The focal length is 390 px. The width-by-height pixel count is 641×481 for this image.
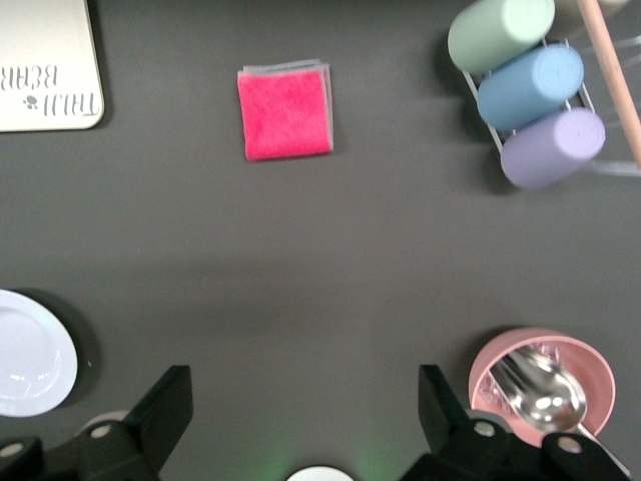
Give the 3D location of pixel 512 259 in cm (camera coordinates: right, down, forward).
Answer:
(28.2, 2.6, 57.7)

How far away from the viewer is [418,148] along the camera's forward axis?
1.781 feet

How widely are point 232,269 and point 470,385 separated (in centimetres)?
39.4

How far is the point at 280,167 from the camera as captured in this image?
0.556 m

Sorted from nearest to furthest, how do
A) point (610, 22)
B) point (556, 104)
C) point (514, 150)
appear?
point (556, 104), point (514, 150), point (610, 22)

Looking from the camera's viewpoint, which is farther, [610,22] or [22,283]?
[22,283]

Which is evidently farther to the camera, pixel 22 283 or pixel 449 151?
pixel 22 283

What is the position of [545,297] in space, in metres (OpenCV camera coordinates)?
(0.339, 0.085, 0.589)

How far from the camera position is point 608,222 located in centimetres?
55.9

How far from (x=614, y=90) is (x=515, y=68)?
0.093 m

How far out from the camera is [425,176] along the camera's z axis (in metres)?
0.552

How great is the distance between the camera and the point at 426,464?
0.083 meters

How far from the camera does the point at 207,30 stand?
515 millimetres

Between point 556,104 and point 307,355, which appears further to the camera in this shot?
point 307,355

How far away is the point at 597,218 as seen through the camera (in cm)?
55.9

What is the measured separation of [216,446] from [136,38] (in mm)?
657

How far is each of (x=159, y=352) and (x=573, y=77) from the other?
0.671 m

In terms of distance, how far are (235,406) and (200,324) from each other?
6.23 inches

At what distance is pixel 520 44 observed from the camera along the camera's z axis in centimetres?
37.4

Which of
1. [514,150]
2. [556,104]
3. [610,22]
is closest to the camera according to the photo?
[556,104]

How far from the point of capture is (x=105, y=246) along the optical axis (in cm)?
59.5

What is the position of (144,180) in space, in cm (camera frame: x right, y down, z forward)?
(-26.3, -9.0, 56.7)

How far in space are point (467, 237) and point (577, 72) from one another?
0.838ft
